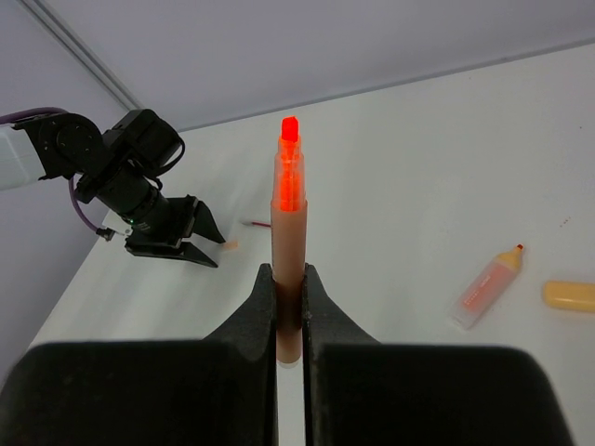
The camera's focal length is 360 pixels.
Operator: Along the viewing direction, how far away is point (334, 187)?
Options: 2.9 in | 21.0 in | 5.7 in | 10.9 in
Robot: 21.0 in
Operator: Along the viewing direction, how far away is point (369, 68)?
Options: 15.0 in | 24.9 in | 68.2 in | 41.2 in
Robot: 24.9 in
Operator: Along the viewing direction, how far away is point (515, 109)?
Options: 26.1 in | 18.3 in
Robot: 18.3 in
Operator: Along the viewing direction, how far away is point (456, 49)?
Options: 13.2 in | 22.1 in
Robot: 22.1 in
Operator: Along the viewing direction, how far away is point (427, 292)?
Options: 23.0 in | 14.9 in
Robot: 14.9 in
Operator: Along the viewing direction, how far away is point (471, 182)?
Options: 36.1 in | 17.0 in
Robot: 17.0 in
